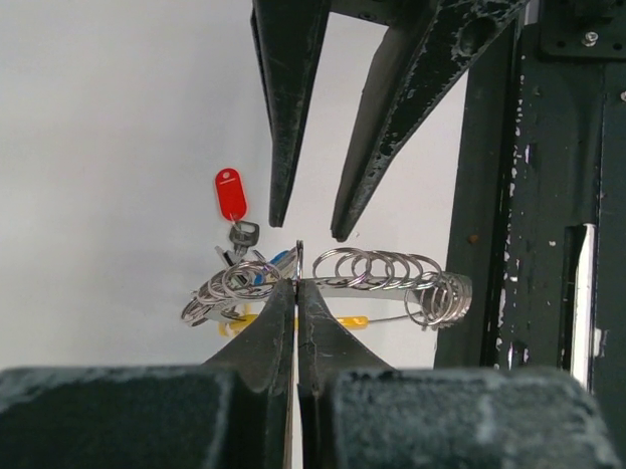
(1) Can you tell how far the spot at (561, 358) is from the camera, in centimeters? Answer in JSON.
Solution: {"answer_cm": 29.8}
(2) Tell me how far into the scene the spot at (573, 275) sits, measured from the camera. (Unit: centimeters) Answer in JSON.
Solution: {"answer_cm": 30.8}
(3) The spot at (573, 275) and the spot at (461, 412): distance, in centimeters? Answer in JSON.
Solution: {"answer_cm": 32.6}
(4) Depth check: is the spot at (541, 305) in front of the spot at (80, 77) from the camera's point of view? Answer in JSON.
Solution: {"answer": true}
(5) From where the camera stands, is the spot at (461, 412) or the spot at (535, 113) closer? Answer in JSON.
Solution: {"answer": "spot at (461, 412)"}
